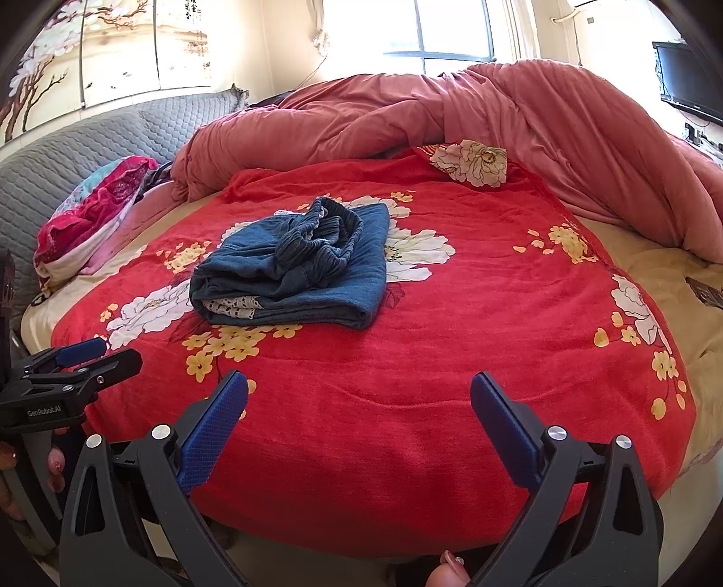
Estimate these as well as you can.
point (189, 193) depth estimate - 0.801 m
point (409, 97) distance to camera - 0.512 m
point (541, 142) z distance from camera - 0.411 m
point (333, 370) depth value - 0.177 m
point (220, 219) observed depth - 0.522 m
